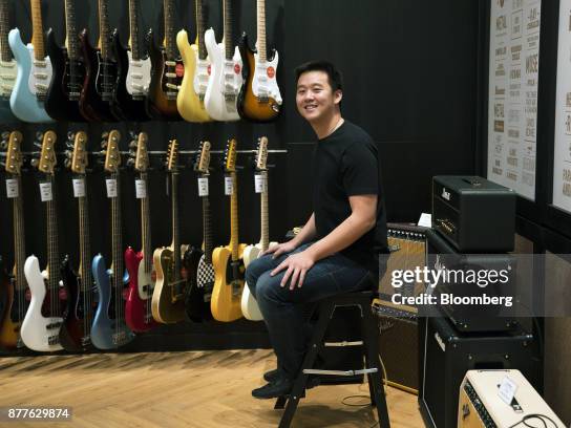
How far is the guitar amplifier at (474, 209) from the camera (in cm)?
255.3
